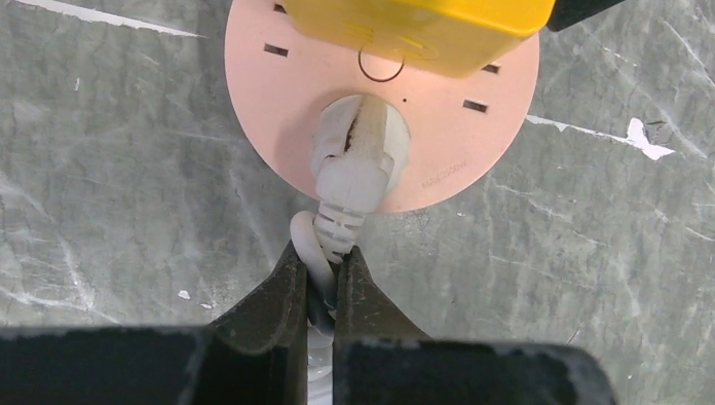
Along the camera's viewing axis, the socket at x=451, y=148 is 142 millimetres out.
Seen from the camera, the spot at pixel x=96, y=226 lies at a depth of 167 millimetres.
From the look of it, the spot at pixel x=255, y=232 is 182 millimetres from the camera.
